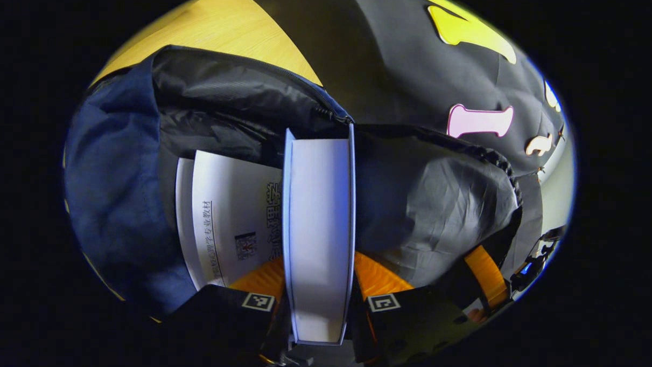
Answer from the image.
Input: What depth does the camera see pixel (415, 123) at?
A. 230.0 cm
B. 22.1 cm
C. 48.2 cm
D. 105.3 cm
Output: C.
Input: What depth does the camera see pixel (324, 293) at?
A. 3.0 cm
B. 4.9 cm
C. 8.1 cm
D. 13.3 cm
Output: C.
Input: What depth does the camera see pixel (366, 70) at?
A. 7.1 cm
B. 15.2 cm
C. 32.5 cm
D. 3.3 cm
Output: C.
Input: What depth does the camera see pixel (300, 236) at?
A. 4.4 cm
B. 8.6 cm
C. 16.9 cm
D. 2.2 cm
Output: B.
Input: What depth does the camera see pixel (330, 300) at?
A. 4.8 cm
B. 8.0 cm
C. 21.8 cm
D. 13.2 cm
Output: B.
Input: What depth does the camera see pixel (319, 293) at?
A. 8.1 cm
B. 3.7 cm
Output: A.
